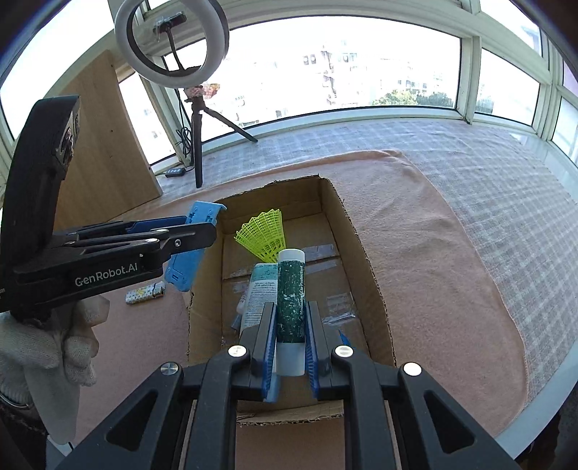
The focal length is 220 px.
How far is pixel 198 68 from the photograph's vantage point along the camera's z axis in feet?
0.881

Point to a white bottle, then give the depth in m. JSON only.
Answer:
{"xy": [258, 293], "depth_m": 0.221}

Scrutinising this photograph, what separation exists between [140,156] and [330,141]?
0.434m

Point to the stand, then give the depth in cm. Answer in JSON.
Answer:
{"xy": [192, 246], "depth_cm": 14.3}

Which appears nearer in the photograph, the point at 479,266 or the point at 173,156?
the point at 479,266

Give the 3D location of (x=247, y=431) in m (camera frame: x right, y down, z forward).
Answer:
(-0.043, 0.186, 0.171)

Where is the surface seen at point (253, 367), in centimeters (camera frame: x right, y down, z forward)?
(-1.4, 4.3, 7.4)

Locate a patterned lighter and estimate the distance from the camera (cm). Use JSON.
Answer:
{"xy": [145, 294], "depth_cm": 28.5}

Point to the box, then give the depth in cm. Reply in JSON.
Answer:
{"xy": [356, 250], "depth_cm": 21.6}

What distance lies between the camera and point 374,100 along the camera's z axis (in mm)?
499

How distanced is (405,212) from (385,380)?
0.956 feet

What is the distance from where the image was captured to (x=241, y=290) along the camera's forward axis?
268 millimetres

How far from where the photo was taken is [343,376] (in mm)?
68

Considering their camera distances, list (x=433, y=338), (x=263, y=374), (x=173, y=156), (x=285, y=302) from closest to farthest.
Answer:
(x=263, y=374) → (x=285, y=302) → (x=433, y=338) → (x=173, y=156)

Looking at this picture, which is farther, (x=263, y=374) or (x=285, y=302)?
(x=285, y=302)

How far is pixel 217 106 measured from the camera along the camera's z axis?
18.59 inches

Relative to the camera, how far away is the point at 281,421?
0.126m

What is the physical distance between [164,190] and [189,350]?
0.443m

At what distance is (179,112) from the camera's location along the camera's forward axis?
1.385ft

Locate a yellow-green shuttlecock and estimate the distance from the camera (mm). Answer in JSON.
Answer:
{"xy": [264, 235], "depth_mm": 246}

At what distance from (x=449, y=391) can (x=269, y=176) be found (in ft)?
1.420

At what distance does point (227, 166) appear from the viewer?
47.0 cm
